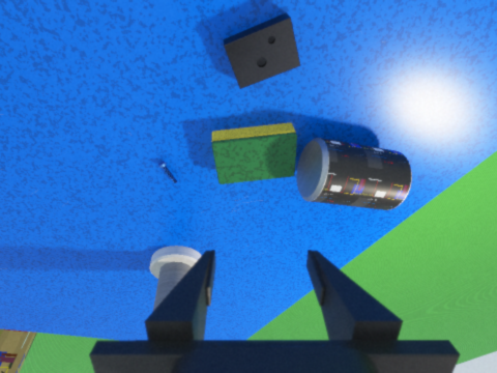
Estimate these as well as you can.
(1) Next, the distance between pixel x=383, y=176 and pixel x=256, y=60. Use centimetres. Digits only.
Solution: 18
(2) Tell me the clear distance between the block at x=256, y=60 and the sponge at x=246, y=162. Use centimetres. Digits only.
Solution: 5
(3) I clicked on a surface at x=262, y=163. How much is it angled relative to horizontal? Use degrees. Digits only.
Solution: 0
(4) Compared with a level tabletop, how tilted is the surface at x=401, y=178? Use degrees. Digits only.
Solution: 42
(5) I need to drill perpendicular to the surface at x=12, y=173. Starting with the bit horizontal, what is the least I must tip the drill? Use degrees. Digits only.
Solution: 90
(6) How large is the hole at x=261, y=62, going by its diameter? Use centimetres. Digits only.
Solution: 1
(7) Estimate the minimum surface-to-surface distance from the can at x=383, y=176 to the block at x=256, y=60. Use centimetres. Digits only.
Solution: 8
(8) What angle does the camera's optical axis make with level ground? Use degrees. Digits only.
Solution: 48
